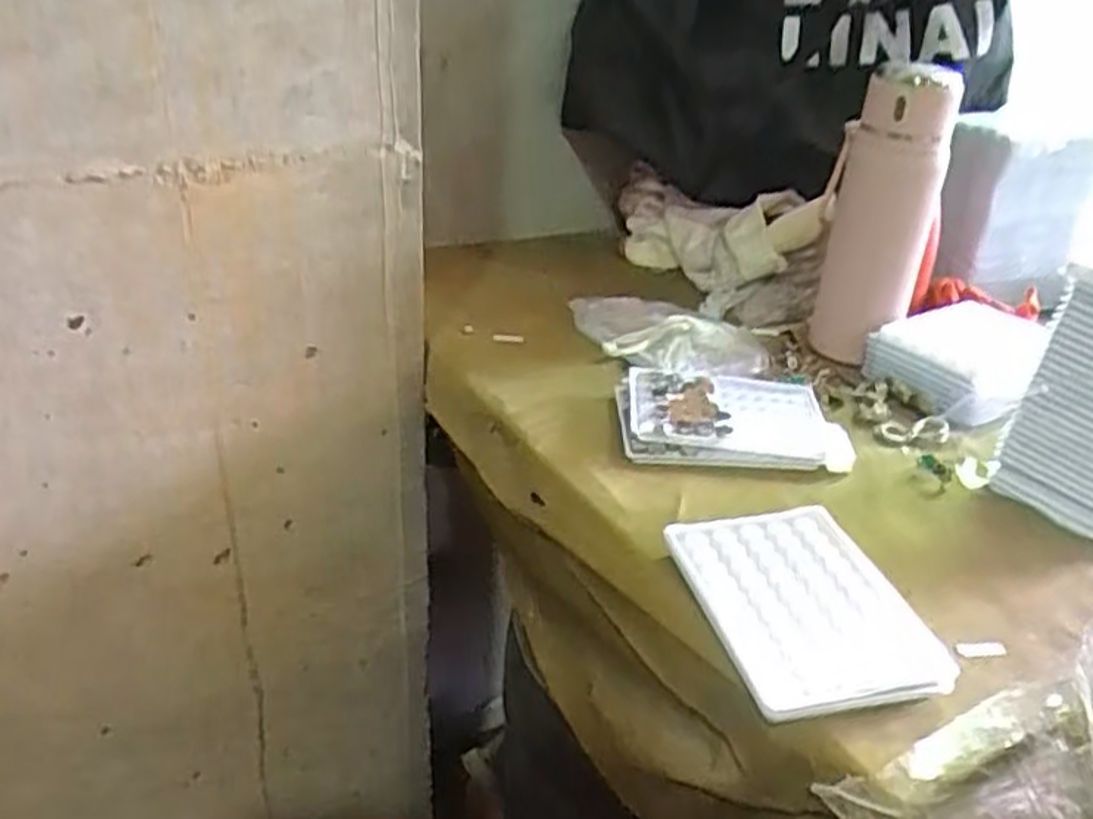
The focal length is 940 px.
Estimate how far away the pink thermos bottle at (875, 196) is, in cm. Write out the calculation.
Endpoints: (915, 64), (854, 366)
True span ≈ 24.0 cm
Span in the image = √((915 − 854)² + (366 − 64)²) = 308 px
Distance from the camera = focal length × true span ÷ span in the image = 940 × 24.0 ÷ 308 = 73.2 cm
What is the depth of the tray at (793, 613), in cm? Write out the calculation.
Endpoints: (664, 529), (951, 691)
True span ≈ 16.4 cm
Span in the image = √((951 − 664)² + (691 − 529)²) = 330 px
Distance from the camera = focal length × true span ÷ span in the image = 940 × 16.4 ÷ 330 = 46.7 cm
